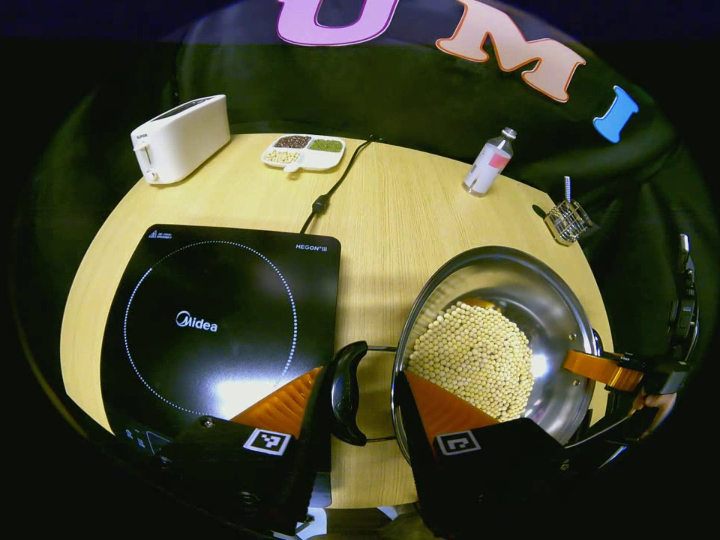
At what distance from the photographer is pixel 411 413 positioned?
0.089 metres

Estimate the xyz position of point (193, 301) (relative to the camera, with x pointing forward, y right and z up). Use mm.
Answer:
(200, -170, -35)

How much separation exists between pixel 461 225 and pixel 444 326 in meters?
0.260

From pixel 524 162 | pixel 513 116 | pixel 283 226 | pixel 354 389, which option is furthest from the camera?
pixel 524 162

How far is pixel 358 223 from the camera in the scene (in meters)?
0.361

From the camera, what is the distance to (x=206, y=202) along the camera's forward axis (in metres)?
0.331

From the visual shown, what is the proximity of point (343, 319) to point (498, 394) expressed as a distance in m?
0.202

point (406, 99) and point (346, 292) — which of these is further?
point (406, 99)

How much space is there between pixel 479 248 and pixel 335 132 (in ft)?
1.734

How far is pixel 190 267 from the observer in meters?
0.218

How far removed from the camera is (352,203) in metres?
0.384

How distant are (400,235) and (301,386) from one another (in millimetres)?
297

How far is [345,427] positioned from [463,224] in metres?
0.412

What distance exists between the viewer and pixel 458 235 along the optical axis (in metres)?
0.391

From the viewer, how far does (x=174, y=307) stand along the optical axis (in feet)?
0.625

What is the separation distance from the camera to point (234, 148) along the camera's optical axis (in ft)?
1.434

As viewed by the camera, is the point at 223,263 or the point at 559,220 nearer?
the point at 223,263

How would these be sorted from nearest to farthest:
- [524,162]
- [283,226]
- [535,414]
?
1. [535,414]
2. [283,226]
3. [524,162]

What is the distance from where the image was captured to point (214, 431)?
0.056m

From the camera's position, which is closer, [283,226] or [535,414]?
[535,414]

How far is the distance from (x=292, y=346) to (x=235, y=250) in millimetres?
136

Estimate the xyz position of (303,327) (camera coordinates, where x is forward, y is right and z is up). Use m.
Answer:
(0.212, -0.053, -0.060)

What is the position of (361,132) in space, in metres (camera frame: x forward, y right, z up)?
(0.519, 0.003, 0.397)
